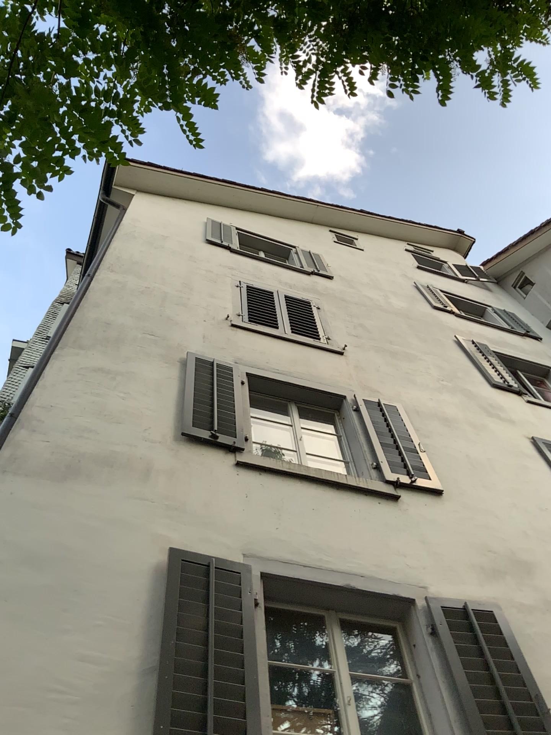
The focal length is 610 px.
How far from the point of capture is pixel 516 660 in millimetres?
3920

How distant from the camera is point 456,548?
4719mm

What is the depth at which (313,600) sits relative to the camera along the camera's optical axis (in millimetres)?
4008

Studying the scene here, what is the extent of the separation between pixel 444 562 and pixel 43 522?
2.82 m

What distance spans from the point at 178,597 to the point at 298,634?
1.04m

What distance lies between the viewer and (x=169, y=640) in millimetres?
3250

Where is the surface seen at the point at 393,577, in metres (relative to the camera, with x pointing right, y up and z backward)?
(0.80, -1.45, -4.22)

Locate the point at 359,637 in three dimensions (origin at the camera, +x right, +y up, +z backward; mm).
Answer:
(560, -1848, -4184)

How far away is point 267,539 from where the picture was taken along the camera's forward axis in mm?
4168

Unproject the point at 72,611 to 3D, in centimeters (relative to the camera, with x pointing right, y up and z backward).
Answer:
(-108, -130, -325)

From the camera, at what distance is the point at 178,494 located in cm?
427

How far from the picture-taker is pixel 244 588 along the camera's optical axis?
3.65 meters

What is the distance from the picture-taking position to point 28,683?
288 cm

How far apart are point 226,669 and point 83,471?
5.50ft

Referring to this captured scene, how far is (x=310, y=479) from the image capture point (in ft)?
16.1
